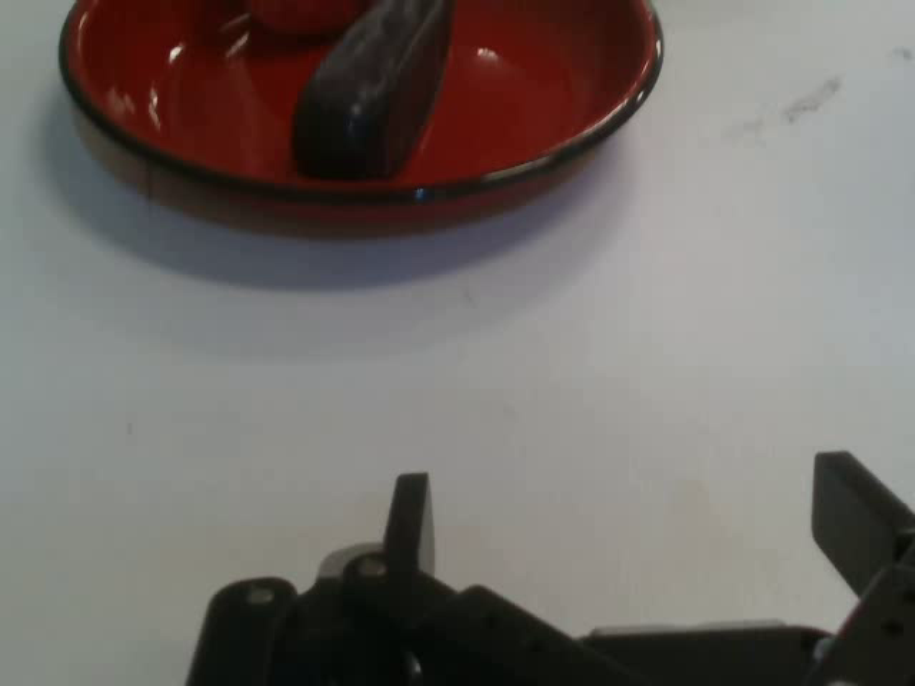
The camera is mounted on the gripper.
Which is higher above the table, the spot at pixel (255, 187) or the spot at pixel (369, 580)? spot at pixel (369, 580)
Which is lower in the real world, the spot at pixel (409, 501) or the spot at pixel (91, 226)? spot at pixel (91, 226)
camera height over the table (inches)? 8.4
